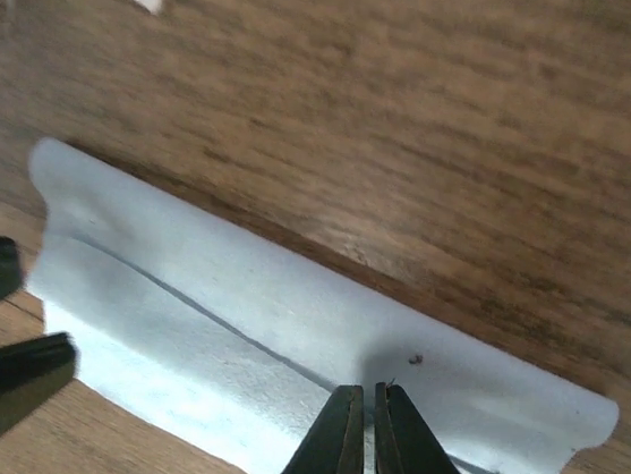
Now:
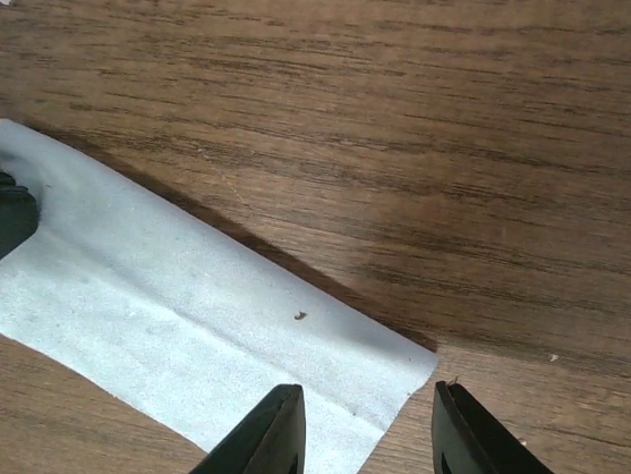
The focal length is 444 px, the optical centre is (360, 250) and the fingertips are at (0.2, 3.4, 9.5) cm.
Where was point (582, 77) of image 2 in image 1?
out of view
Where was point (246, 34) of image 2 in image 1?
[463, 126]
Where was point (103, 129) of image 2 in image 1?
[238, 189]
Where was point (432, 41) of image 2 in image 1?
out of view
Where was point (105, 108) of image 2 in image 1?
[247, 165]
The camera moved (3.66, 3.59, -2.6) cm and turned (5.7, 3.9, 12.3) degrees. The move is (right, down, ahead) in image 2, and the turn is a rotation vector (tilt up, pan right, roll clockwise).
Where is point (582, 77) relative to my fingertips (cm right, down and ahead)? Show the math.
In image 1: out of view, so can't triangulate
Estimated depth ≈ 9.8 cm
Right of the camera = (x − centre x) × depth / focal length = (582 − 360) × 9.8 / 444 = 4.9 cm
Down from the camera = (y − centre y) × depth / focal length = (77 − 250) × 9.8 / 444 = -3.8 cm
From the fingertips = (right, down, depth) − fingertips = (4.9, -3.8, 9.8) − (0.2, 3.4, 9.5) = (4.7, -7.2, 0.3) cm
Is that point where the fingertips would close? no
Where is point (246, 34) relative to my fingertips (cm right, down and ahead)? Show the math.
In image 1: (463, 126)
Lens distortion: small
With the camera's turn undone = (463, 126) rotated by (-5.7, -3.9, -12.3) degrees = (407, 158)
Shift in x = 407 − 246 = 161 px
Pixels from centre = 407 − 360 = 47 px
Depth = (focal length × move right − pixels from centre × move ahead) / shift = (444 × 3.66 − 47 × (-2.6)) / 161 = (1625.04 − (-122.2)) / 161 = 1747.24 / 161 = 10.9 cm
Right of the camera = (x − centre x) × depth / focal length = (246 − 360) × 10.9 / 444 = -2.8 cm
Down from the camera = (y − centre y) × depth / focal length = (34 − 250) × 10.9 / 444 = -5.3 cm
From the fingertips = (right, down, depth) − fingertips = (-2.8, -5.3, 10.9) − (0.2, 3.4, 9.5) = (-3.0, -8.7, 1.4) cm
Is that point where the fingertips would close? no
